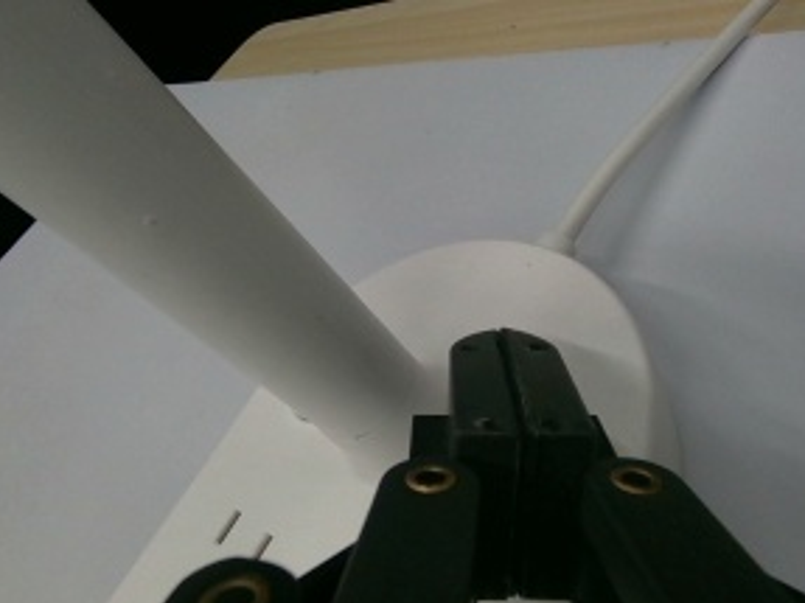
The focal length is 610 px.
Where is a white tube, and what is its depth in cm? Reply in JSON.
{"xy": [9, 77], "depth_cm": 6.1}
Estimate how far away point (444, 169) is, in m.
0.225
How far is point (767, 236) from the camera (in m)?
0.146
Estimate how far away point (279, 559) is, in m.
0.123
